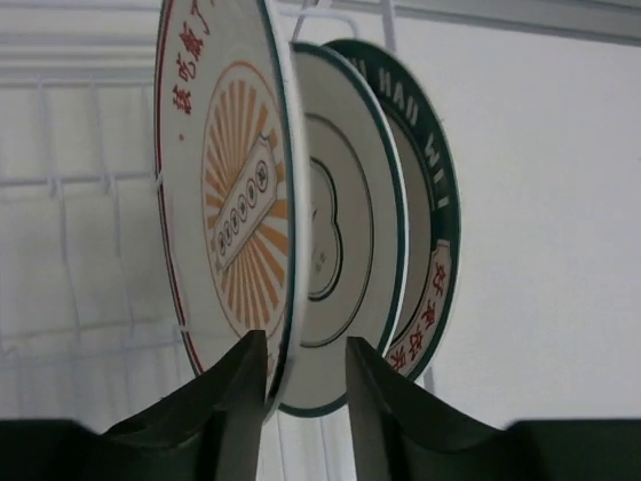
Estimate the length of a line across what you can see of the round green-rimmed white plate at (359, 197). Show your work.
True size ≈ 13.8 cm
Edges: (341, 405), (353, 68)
Apparent size = √((353 - 341)² + (405 - 68)²) = 337 px
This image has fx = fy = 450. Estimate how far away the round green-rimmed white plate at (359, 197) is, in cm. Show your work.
Depth = focal length × true size / apparent size = 450 × 13.8 / 337 = 18.4 cm
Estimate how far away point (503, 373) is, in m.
0.371
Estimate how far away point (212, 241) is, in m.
0.202
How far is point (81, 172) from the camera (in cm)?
29.4
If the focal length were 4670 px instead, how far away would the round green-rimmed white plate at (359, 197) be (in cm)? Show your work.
Depth = focal length × true size / apparent size = 4670 × 13.8 / 337 = 191.2 cm
